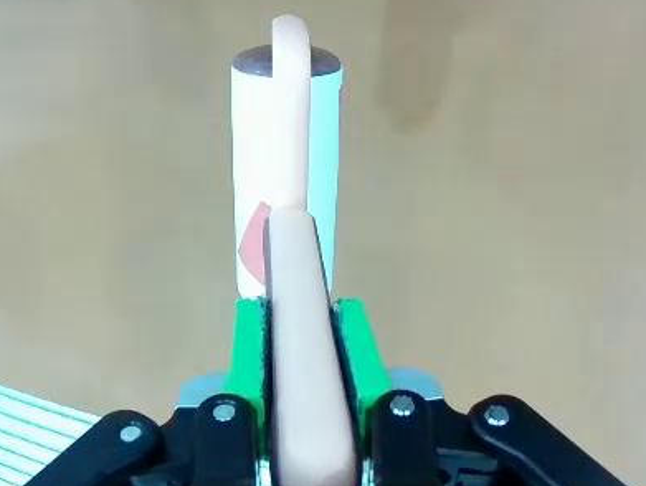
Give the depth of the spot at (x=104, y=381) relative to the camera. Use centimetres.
51.0 centimetres

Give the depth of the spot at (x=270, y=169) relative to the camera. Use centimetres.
20.3 centimetres

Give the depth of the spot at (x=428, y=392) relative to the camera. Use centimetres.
13.6 centimetres

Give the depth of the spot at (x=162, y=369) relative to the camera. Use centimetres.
49.8 centimetres

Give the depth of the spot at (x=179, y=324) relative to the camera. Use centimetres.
48.4 centimetres

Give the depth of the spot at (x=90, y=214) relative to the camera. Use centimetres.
46.7 centimetres

